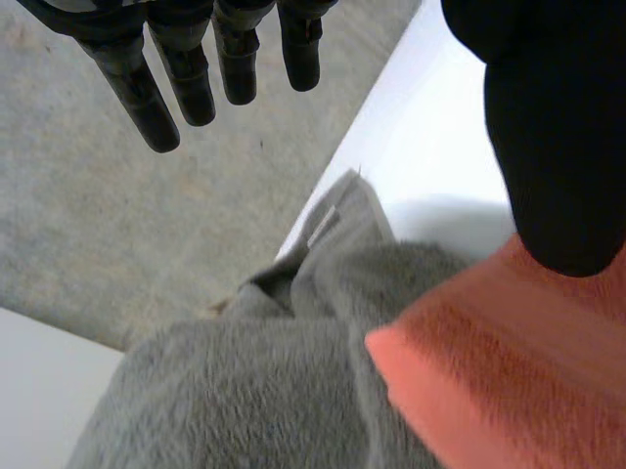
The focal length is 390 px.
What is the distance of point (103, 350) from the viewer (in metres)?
0.526

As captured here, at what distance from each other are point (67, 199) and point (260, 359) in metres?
0.456

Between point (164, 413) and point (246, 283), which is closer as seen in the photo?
point (164, 413)

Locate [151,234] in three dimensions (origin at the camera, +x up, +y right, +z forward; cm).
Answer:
(0.5, -22.6, 53.2)

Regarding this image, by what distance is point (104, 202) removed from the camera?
1.668 feet

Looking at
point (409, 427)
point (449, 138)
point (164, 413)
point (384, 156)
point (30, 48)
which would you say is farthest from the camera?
point (30, 48)

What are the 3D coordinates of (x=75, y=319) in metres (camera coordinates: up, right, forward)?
(-0.115, -0.332, 0.531)

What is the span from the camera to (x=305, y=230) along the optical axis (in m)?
0.372

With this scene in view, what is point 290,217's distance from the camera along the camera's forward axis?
1.887 feet

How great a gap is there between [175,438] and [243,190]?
17.10 inches

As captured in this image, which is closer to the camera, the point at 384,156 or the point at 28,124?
the point at 384,156

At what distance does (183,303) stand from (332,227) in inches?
12.24

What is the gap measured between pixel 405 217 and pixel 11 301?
0.529 m

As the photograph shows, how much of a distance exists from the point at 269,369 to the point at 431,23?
46.3 cm

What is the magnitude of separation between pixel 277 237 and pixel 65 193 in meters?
0.286

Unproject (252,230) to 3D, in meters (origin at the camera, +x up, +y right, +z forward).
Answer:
(0.011, -0.090, 0.566)

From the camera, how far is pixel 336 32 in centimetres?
53.7

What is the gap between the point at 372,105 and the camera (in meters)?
0.519

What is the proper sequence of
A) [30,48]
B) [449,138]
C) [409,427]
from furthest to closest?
1. [30,48]
2. [449,138]
3. [409,427]

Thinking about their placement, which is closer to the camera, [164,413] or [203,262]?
[164,413]

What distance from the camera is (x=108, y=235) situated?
51.8 centimetres

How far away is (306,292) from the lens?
0.964 feet

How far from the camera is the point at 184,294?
0.561 meters
